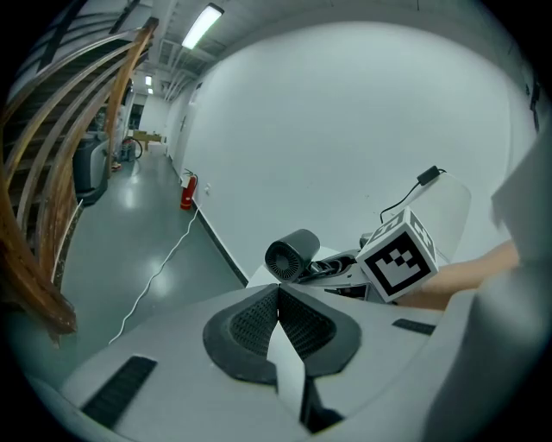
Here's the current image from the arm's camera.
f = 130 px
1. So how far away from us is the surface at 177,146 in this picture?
The depth is 2.193 m.
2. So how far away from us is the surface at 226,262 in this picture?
The depth is 1.042 m.
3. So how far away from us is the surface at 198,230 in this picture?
The depth is 1.219 m.
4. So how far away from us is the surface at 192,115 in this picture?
The depth is 1.651 m.
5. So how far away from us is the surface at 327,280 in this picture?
The depth is 0.172 m.
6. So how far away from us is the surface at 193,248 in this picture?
The depth is 1.019 m.
